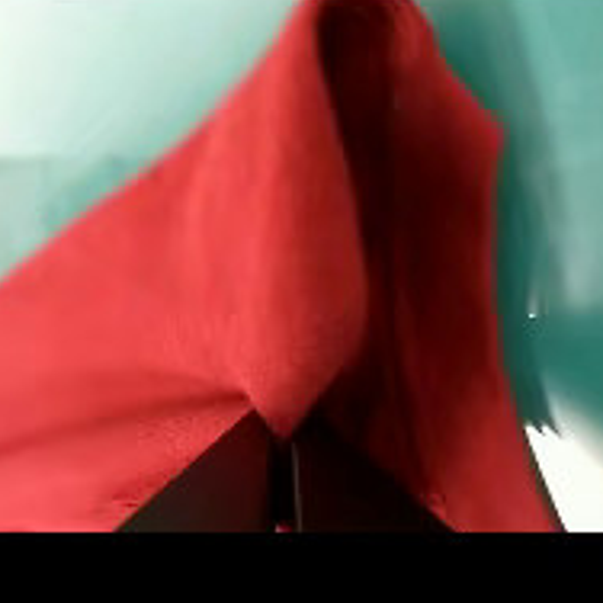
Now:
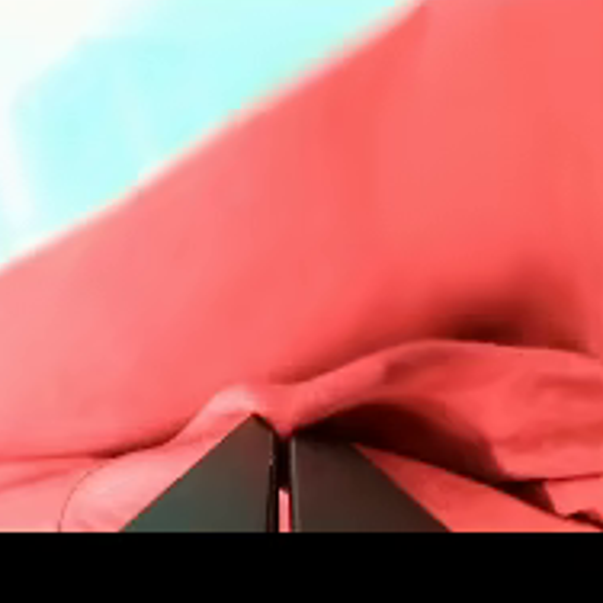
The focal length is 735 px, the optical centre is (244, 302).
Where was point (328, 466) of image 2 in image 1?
on the gripper
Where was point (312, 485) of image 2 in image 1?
on the gripper
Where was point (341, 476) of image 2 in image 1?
on the gripper
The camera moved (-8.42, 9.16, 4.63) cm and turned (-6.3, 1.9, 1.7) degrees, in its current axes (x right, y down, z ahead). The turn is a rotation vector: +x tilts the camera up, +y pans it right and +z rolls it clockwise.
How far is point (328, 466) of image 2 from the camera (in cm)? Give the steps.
In image 1: it moves with the camera, so can't triangulate
Estimated depth ~ 15.1 cm
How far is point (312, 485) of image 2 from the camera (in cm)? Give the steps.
In image 1: it moves with the camera, so can't triangulate
Estimated depth ~ 14.4 cm
